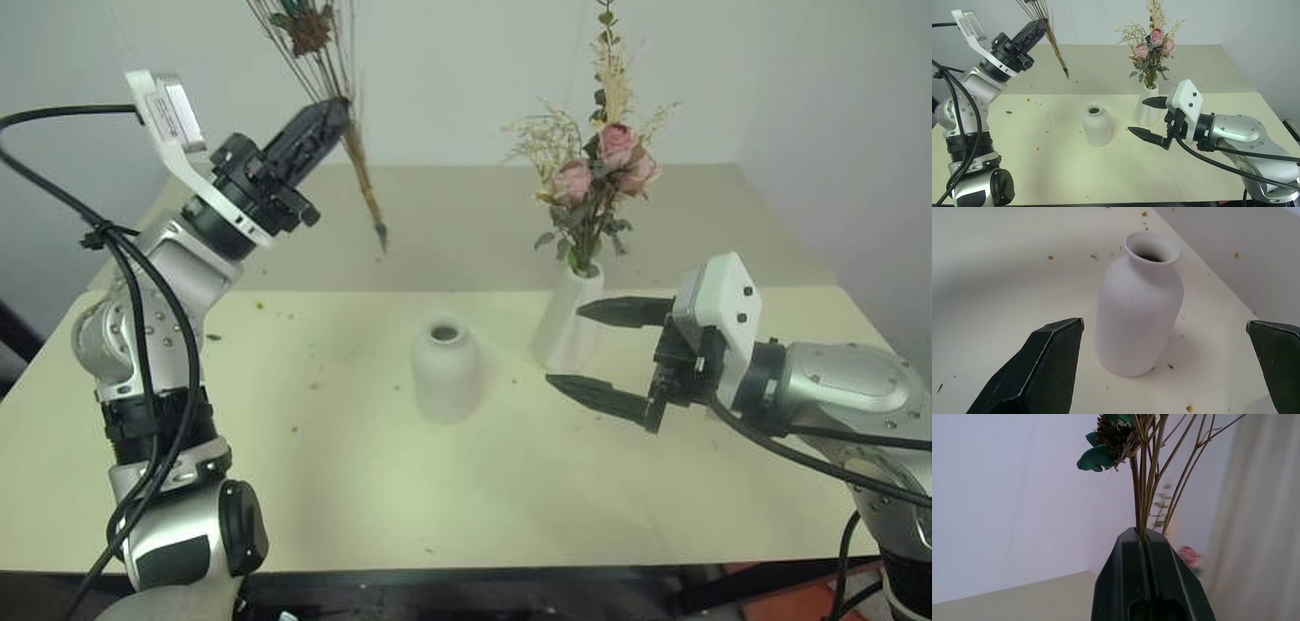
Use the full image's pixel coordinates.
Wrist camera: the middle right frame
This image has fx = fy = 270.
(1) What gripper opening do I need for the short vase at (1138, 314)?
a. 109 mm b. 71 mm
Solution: b. 71 mm
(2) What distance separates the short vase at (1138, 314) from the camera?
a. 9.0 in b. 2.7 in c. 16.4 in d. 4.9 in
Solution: a. 9.0 in
